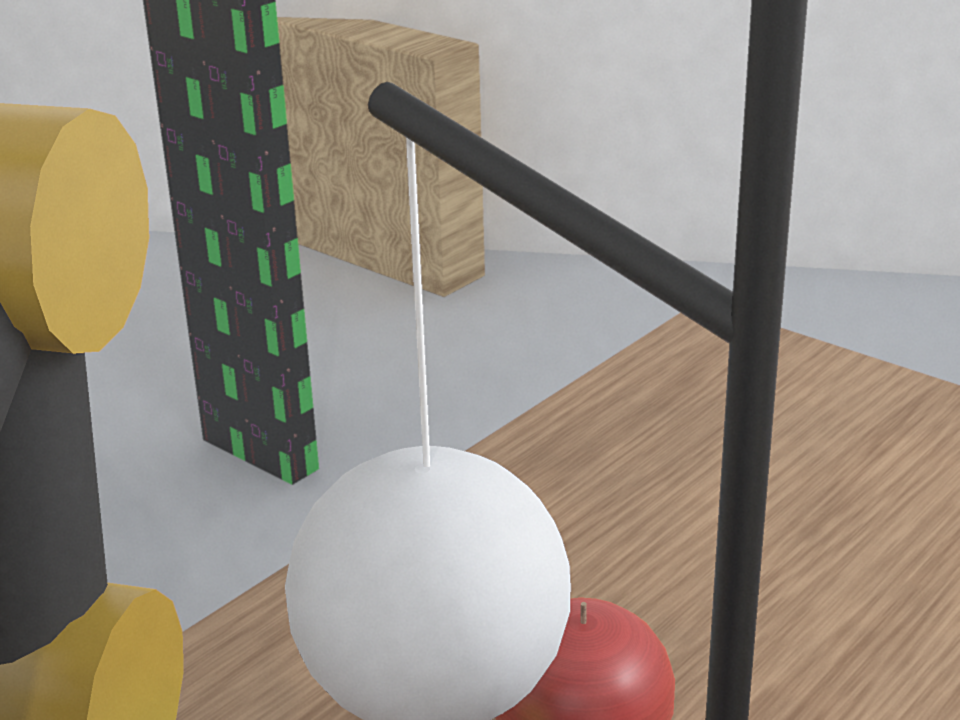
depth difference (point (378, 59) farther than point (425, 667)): 2.358 m
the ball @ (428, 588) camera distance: 0.311 m
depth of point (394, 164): 2.751 m
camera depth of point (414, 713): 0.321 m
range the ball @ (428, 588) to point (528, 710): 0.335 m
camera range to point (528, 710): 0.629 m
